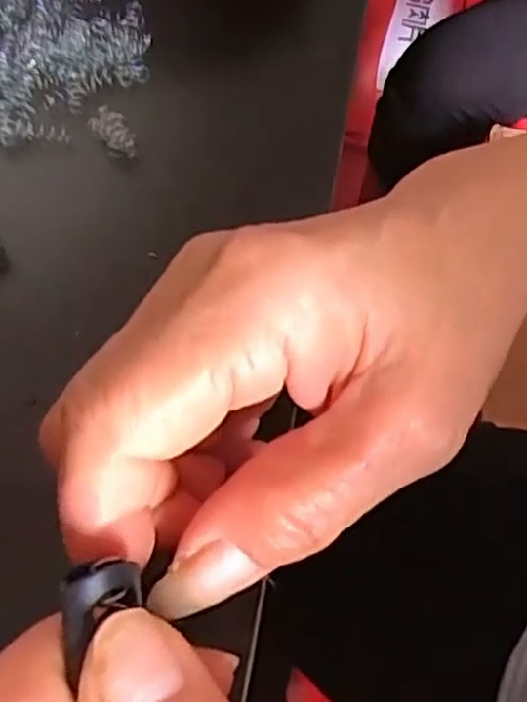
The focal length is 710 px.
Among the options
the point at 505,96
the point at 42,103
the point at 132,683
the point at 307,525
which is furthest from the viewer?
the point at 505,96

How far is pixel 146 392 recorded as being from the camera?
0.133 meters

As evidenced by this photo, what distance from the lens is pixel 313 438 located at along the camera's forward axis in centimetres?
15.1

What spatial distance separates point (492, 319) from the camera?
0.156 meters

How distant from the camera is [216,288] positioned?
0.134 m

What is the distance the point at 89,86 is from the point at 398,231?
0.595ft

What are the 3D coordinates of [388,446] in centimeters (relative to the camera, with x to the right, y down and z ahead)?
(2.5, 1.9, 14.4)

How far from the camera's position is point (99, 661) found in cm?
12.3

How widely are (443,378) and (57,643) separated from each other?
85 millimetres

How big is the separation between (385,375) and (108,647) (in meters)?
0.068

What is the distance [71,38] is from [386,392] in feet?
0.735

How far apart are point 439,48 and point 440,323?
0.673m

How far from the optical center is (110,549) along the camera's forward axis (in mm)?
142

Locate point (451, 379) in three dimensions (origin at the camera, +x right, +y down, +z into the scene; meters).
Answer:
(0.039, 0.006, 0.148)

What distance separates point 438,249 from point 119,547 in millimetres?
89

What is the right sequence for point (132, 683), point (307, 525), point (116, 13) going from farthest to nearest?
point (116, 13), point (307, 525), point (132, 683)

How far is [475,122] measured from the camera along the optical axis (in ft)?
2.210

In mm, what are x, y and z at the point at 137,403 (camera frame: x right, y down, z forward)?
(-22, 9, 132)

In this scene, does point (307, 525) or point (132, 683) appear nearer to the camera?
point (132, 683)

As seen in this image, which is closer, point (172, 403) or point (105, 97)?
point (172, 403)

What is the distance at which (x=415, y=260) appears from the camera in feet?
0.492

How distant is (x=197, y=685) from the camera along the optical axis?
12.7cm

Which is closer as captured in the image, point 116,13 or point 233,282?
point 233,282
